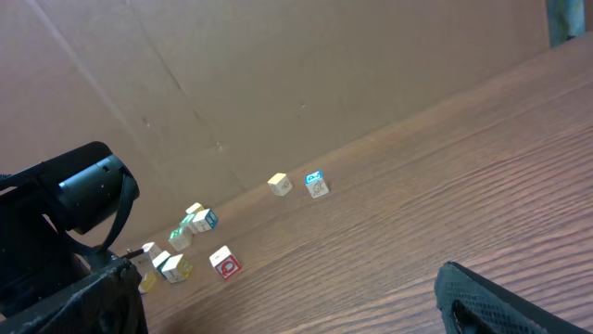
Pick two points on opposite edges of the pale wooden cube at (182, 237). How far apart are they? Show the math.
True span ~ 4.0 cm
Opposite edges: (171, 243), (191, 233)
Span in the image = sqrt((191 - 171)**2 + (243 - 233)**2) = 22 px
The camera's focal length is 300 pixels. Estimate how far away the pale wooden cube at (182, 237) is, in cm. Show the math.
Depth = focal length * true span / span in the image = 300 * 4.0 / 22 = 54.5 cm
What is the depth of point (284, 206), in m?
0.529
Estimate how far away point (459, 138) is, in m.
0.455
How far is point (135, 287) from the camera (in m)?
0.092
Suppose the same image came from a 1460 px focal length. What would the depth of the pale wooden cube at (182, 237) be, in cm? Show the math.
Depth = focal length * true span / span in the image = 1460 * 4.0 / 22 = 265.5 cm
